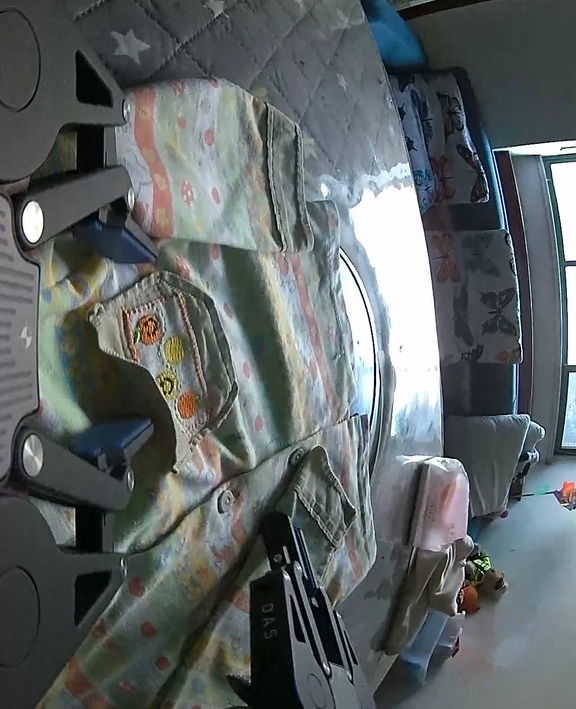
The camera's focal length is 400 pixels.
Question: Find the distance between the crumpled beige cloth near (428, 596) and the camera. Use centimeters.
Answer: 53.5 cm

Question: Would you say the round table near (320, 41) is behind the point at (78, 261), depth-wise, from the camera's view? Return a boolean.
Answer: true

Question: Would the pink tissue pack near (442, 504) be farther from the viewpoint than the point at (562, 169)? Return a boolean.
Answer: false

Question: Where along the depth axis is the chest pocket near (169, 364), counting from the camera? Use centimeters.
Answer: 17.8 cm

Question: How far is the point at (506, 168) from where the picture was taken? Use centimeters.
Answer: 169.9 cm

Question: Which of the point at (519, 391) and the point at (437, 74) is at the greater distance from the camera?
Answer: the point at (519, 391)

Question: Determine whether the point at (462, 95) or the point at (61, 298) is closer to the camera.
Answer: the point at (61, 298)

